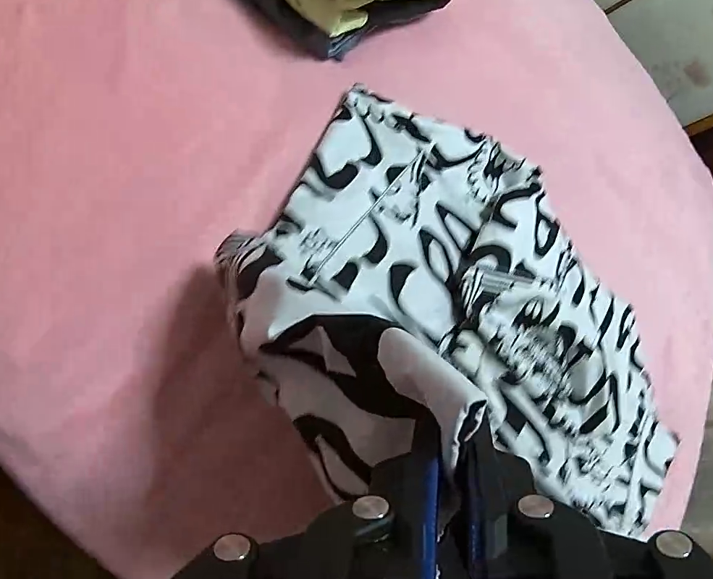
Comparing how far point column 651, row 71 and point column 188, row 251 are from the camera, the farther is point column 651, row 71.
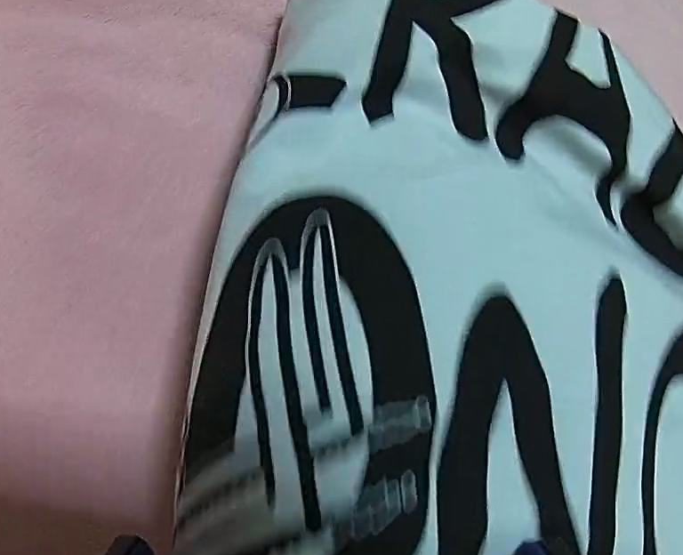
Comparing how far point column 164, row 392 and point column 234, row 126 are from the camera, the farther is point column 234, row 126.
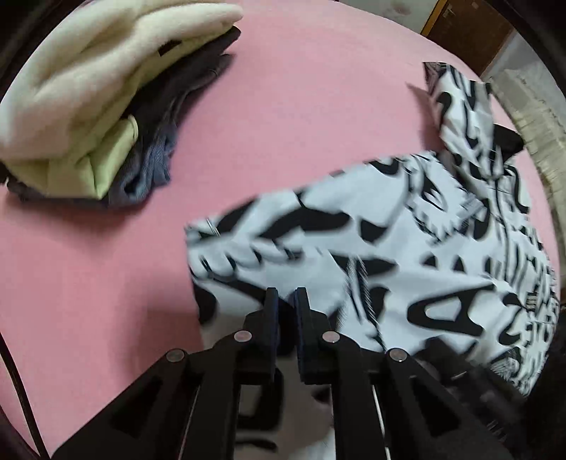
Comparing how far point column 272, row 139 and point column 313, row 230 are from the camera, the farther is point column 272, row 139.
